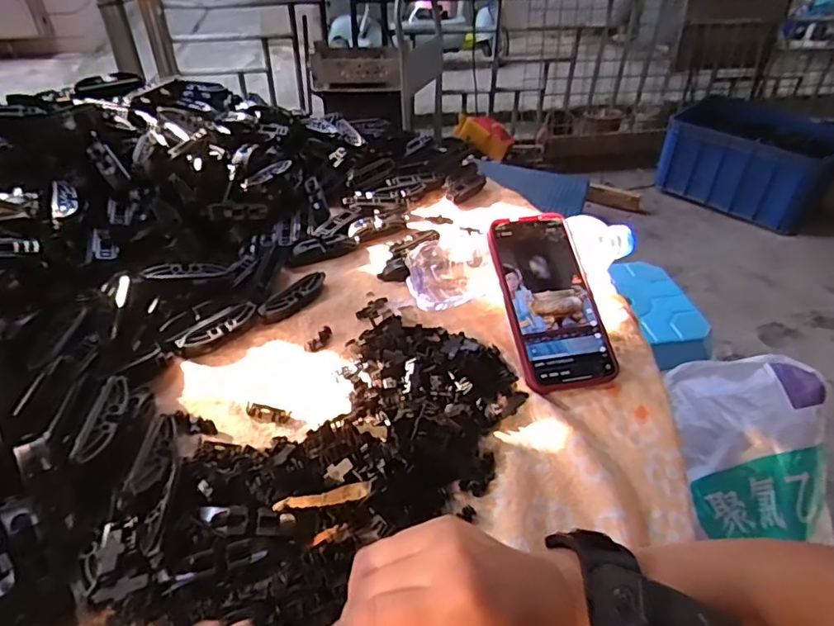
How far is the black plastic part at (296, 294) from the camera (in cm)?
51.9
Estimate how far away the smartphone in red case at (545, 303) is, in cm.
47.7
